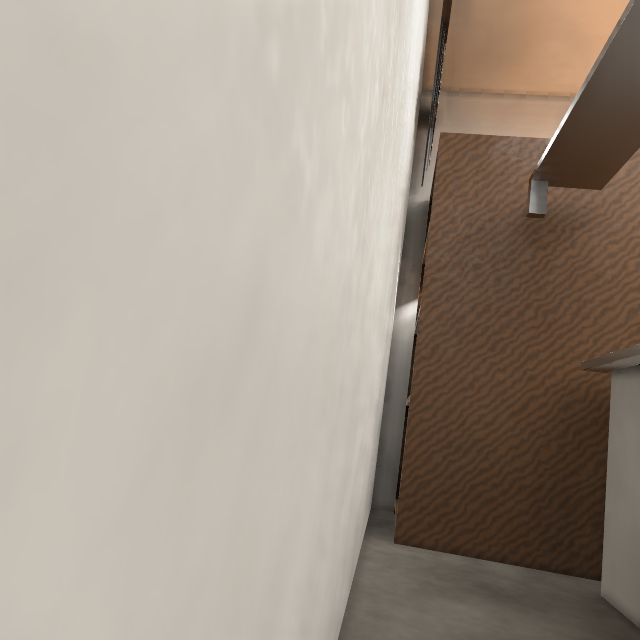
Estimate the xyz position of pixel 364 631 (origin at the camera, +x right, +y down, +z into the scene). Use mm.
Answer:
(108, 754, 1266)

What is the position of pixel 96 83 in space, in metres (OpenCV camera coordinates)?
(-0.045, -0.048, 0.106)

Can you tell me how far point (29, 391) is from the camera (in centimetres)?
9.7

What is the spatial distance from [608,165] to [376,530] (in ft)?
6.03

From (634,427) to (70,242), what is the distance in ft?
6.69

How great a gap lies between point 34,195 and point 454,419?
2313 millimetres

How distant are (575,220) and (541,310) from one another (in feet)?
1.47

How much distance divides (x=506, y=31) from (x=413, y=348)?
1804 millimetres

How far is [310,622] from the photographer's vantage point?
60.4 centimetres

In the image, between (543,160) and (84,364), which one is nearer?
(84,364)

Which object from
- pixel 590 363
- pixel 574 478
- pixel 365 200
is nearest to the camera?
pixel 365 200

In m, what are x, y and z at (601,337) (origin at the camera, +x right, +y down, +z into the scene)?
(1.212, 0.075, 2.250)

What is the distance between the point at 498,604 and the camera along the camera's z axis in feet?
5.29

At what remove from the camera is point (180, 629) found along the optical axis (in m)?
0.19

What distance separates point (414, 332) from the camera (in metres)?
3.06

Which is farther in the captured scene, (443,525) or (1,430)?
(443,525)

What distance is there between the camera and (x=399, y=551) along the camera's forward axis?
2.09 metres

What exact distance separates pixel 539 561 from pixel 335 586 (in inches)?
61.13

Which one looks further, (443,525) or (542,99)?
(542,99)

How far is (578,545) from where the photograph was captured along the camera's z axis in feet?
6.93

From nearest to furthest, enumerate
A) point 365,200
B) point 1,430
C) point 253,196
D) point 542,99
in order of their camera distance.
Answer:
point 1,430, point 253,196, point 365,200, point 542,99

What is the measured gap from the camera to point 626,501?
1.76 metres

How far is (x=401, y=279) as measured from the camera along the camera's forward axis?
3.21 meters
